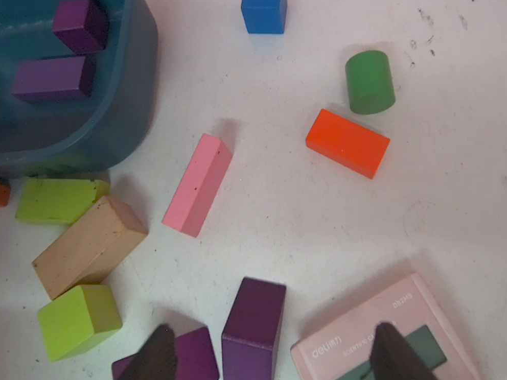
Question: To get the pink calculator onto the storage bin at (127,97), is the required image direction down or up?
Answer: up

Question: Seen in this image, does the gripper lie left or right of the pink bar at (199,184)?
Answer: right

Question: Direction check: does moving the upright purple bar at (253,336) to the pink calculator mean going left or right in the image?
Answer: right

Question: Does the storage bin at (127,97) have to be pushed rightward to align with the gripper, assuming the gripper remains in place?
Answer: yep

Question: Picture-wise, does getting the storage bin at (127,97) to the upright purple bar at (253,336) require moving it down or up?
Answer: down

